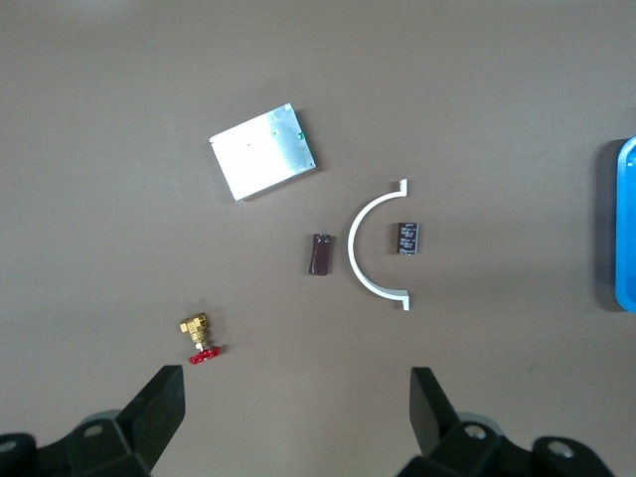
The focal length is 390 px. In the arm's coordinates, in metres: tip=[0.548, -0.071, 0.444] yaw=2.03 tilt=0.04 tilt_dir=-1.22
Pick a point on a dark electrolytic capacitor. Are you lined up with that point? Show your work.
Dark electrolytic capacitor: pixel (319, 265)
Spot straight below the gripper: (327, 259)
Gap right in the image: about -0.012 m
Gap up in the image: about -0.009 m
Image right, in the arm's axes = (cos(yaw), sin(yaw)) = (cos(2.03), sin(2.03)) = (-0.443, 0.896)
Image up, in the arm's axes = (-sin(yaw), cos(yaw)) = (-0.896, -0.443)
Move = gap right * image right + gap up * image up = -0.012 * (-0.443, 0.896) + (-0.009) * (-0.896, -0.443) = (0.013, -0.007) m
New position = tip + move = (0.548, -0.071) + (0.013, -0.007) = (0.561, -0.078) m
Distance to move = sqrt(0.013^2 + (-0.007)^2) = 0.015 m
Lined up (within 0.02 m)? 0.015 < 0.02, so yes
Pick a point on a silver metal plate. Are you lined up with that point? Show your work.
Silver metal plate: pixel (261, 153)
Spot straight below the gripper: (327, 259)
Gap right in the image: about -0.091 m
Gap up in the image: about 0.161 m
Image right, in the arm's axes = (cos(yaw), sin(yaw)) = (cos(2.03), sin(2.03)) = (-0.443, 0.896)
Image up, in the arm's axes = (-sin(yaw), cos(yaw)) = (-0.896, -0.443)
Move = gap right * image right + gap up * image up = -0.091 * (-0.443, 0.896) + 0.161 * (-0.896, -0.443) = (-0.104, -0.153) m
New position = tip + move = (0.548, -0.071) + (-0.104, -0.153) = (0.444, -0.224) m
Distance to move = sqrt((-0.104)^2 + (-0.153)^2) = 0.185 m
Lined up (within 0.02 m)? 0.185 >= 0.02, so no
